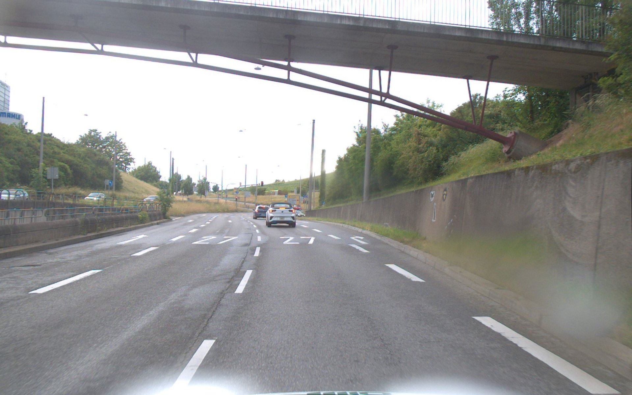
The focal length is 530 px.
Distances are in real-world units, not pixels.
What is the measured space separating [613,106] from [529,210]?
21.2 ft

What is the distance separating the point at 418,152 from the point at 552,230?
17995mm

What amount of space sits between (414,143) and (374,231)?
6.22 metres

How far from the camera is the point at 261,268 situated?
39.4 feet

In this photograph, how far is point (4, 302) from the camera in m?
8.01

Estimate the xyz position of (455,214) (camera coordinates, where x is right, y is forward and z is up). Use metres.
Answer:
(4.23, 16.77, -0.61)

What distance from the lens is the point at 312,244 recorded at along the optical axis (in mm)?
18956

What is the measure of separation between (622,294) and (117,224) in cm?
2404

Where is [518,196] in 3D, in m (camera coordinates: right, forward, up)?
(4.41, 11.88, -0.05)

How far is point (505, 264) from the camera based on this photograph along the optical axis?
10502 millimetres

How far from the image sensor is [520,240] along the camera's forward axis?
37.4 ft

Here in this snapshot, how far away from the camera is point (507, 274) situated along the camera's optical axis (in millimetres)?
9531

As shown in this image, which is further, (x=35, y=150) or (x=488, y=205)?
(x=35, y=150)

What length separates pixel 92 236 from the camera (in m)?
21.1

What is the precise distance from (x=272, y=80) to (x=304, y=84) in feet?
4.04

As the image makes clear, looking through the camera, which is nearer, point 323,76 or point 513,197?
point 513,197

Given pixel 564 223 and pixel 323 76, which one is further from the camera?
pixel 323 76

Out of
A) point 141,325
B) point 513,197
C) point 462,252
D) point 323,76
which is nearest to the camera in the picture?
point 141,325

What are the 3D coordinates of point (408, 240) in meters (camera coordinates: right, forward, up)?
(3.04, 18.38, -1.52)

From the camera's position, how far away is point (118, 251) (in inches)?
625

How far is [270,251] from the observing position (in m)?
16.1

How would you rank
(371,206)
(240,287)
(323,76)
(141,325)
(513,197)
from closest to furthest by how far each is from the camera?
(141,325), (240,287), (513,197), (323,76), (371,206)

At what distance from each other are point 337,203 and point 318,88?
31.8m
